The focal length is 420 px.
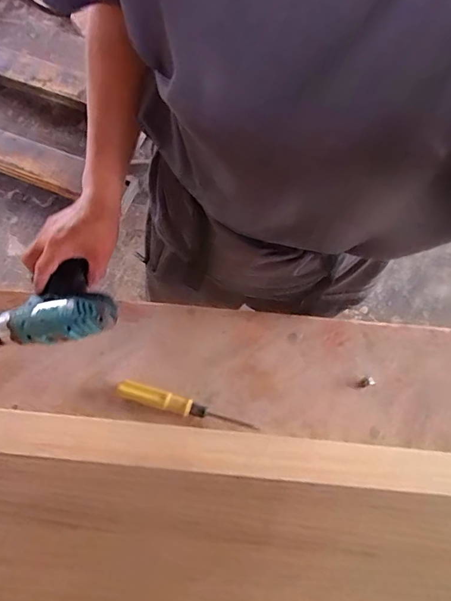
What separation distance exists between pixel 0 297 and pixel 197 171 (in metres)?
0.390

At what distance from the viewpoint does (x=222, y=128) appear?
29.5cm

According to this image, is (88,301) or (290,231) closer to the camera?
(290,231)

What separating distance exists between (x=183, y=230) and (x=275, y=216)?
0.641ft

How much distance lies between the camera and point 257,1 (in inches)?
8.07

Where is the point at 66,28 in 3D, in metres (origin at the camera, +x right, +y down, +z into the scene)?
(-0.717, -1.230, 1.853)

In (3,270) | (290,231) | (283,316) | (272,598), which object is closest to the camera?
(290,231)

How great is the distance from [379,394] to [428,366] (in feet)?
0.298

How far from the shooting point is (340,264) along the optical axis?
1.610 feet

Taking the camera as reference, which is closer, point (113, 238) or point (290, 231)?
point (290, 231)

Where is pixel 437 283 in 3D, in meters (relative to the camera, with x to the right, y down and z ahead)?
(0.801, -0.065, 1.576)

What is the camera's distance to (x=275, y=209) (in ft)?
1.141

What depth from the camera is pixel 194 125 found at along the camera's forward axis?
1.009 feet

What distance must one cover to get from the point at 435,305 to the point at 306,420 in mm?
1186

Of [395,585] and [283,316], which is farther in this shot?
[283,316]

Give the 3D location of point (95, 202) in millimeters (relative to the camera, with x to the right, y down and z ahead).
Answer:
(-158, -120, 501)

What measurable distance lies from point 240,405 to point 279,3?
460 millimetres

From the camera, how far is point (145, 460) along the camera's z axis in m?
0.467

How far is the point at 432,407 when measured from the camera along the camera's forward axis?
0.576 meters

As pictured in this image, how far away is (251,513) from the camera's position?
0.449m

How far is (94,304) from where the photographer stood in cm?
49.7

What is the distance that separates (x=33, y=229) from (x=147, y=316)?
1115mm

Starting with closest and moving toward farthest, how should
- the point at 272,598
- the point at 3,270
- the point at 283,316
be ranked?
1. the point at 272,598
2. the point at 283,316
3. the point at 3,270
